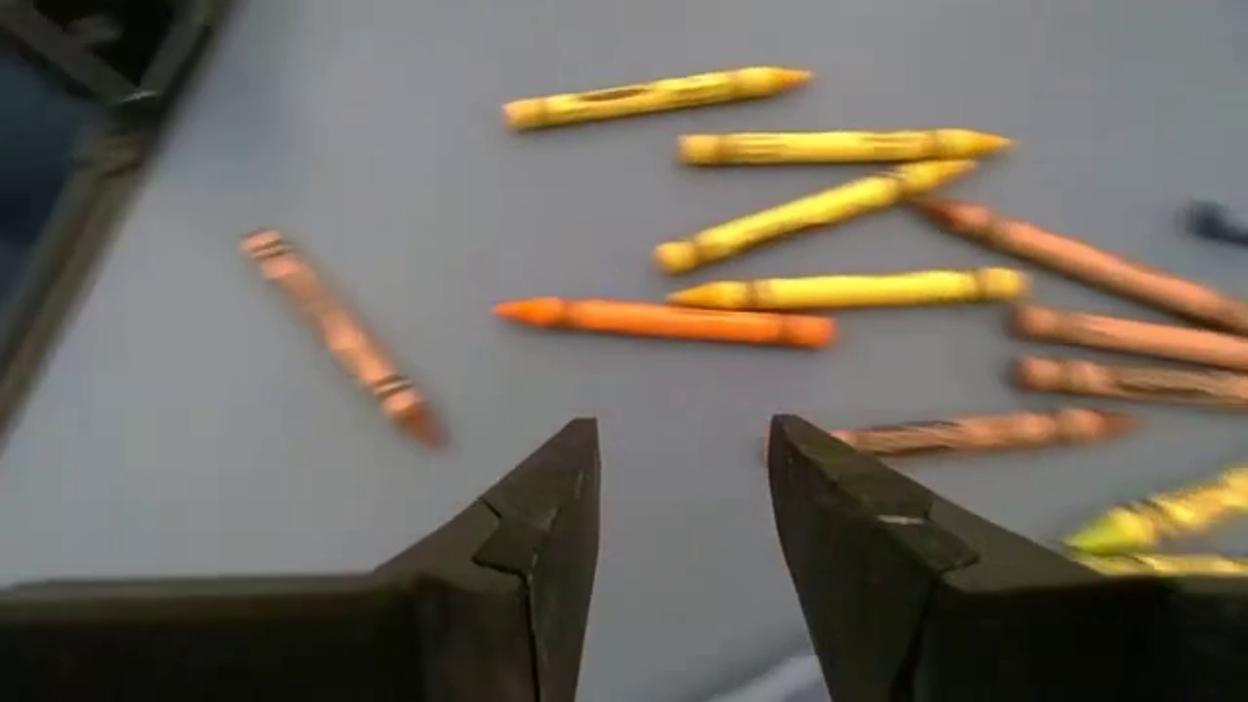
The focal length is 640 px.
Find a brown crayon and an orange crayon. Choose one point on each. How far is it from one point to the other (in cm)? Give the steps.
Brown crayon: at (1050, 324), depth ≈ 16.3 cm
Orange crayon: at (595, 314), depth ≈ 17.6 cm
Gap across the image ≈ 11.9 cm
Depth gap = 17.6 - 16.3 = 1.3 cm
Total distance = √(gap across the image² + depth gap²) = √(11.9² + 1.3²) = 12.0 cm
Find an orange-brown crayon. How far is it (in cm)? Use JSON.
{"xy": [283, 264], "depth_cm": 19.4}
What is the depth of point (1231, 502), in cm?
14.9
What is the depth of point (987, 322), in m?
0.171
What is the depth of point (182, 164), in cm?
21.5
